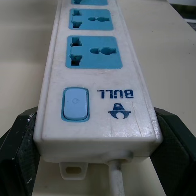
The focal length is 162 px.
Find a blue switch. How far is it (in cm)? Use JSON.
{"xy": [75, 104], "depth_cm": 7.7}
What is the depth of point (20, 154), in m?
0.061
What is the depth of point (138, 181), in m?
0.086
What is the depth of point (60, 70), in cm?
9.1
